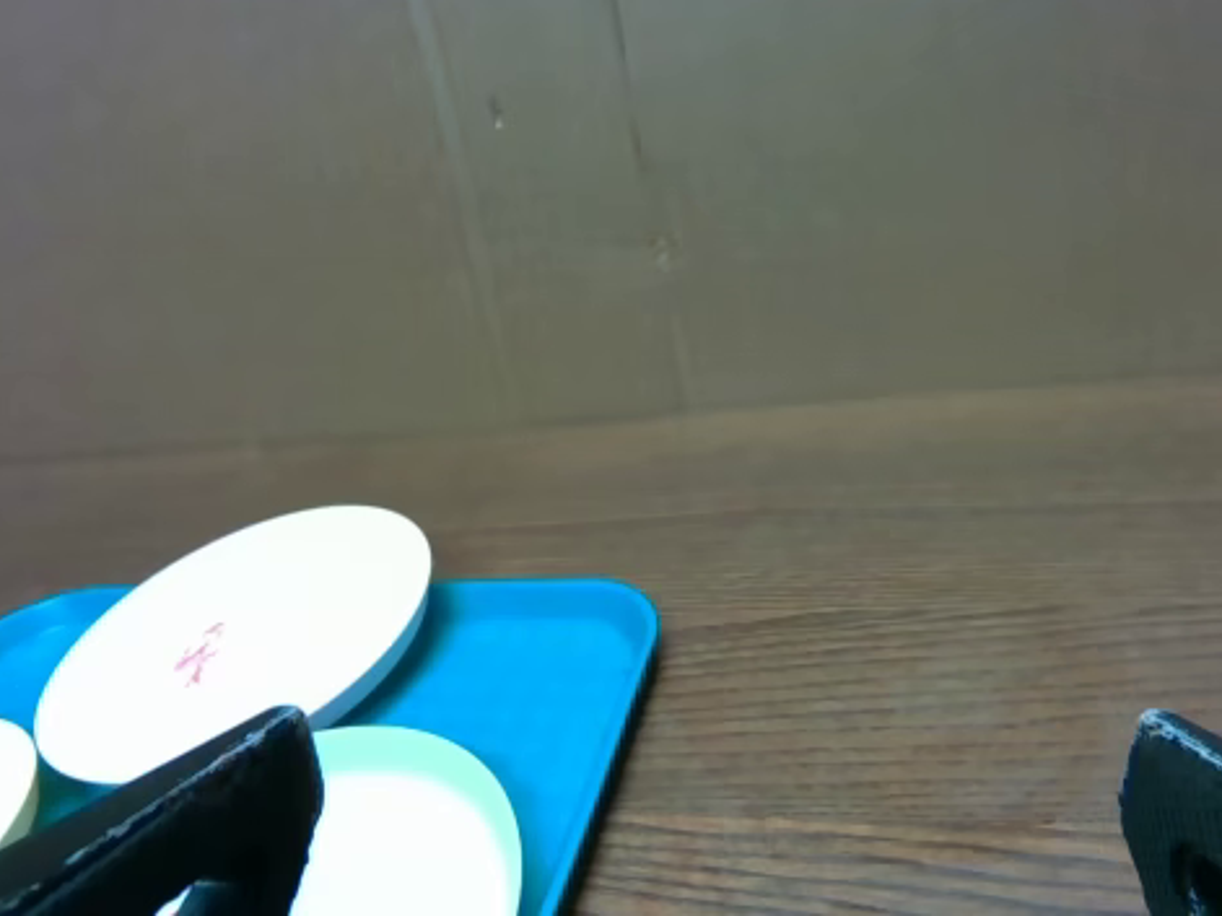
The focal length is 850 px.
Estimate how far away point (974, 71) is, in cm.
51.1
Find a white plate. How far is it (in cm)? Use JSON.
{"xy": [276, 618], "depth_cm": 44.6}
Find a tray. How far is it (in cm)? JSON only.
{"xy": [520, 678], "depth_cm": 38.8}
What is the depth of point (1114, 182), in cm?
52.3
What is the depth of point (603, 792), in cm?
32.2
